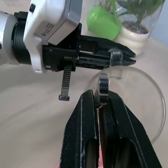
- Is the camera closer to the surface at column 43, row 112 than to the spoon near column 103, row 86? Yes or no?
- no
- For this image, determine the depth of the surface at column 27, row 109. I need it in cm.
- Looks like 24.9 centimetres.
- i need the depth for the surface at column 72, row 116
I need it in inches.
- Looks like 2.8 inches.
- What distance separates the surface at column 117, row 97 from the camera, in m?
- 0.079 metres.
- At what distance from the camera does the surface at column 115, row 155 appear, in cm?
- 6.2 centimetres, roughly.
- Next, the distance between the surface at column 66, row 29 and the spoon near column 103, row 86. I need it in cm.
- Close to 6.6 centimetres.
